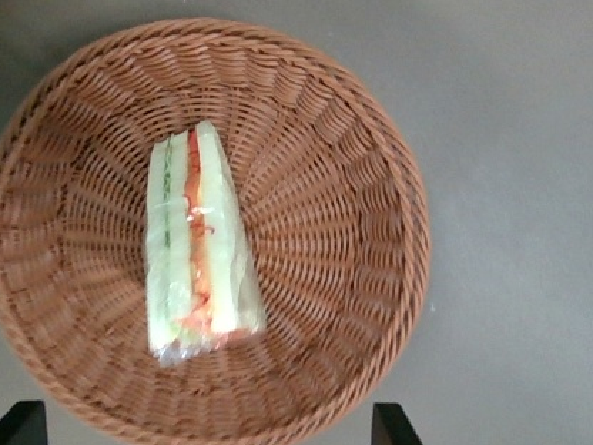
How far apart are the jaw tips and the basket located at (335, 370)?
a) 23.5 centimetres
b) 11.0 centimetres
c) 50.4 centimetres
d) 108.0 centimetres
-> a
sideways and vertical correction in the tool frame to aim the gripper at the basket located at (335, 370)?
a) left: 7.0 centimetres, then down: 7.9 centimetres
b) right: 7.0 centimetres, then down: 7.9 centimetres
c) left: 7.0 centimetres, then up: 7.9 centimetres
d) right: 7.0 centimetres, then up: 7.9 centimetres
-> b
